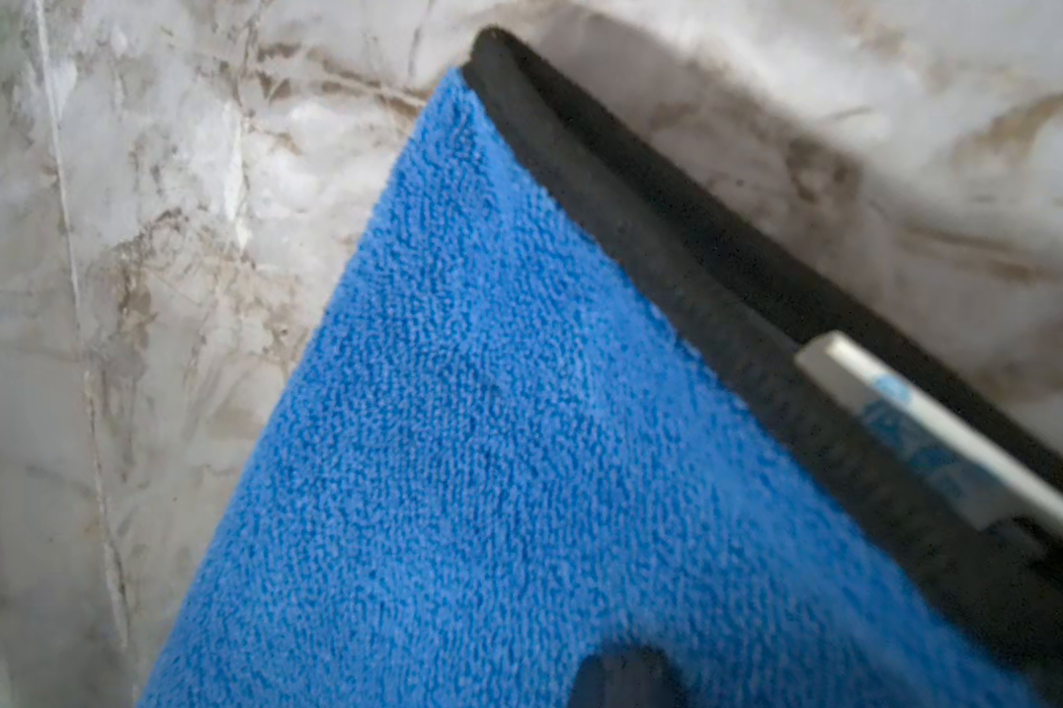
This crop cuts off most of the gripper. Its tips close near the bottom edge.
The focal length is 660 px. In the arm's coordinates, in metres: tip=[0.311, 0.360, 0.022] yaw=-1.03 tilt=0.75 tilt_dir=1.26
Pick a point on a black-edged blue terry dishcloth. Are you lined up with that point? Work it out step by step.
Black-edged blue terry dishcloth: pixel (515, 543)
Where the gripper would land if lowered vertically: (647, 675)
Gap right in the picture ≈ -0.020 m
Gap up in the picture ≈ 0.017 m
Picture right, in the arm's axes = (cos(yaw), sin(yaw)) = (cos(-1.03), sin(-1.03)) = (0.515, -0.857)
Picture up, in the arm's axes = (-sin(yaw), cos(yaw)) = (0.857, 0.515)
Move = gap right × picture right + gap up × picture up = -0.020 × (0.515, -0.857) + 0.017 × (0.857, 0.515) = (0.004, 0.026) m
Goal = tip + move = (0.311, 0.360) + (0.004, 0.026) = (0.315, 0.386) m
Length of the move = √(0.004² + 0.026²) = 0.026 m
Lined up (within 0.02 m)? 0.026 ≥ 0.02, so no
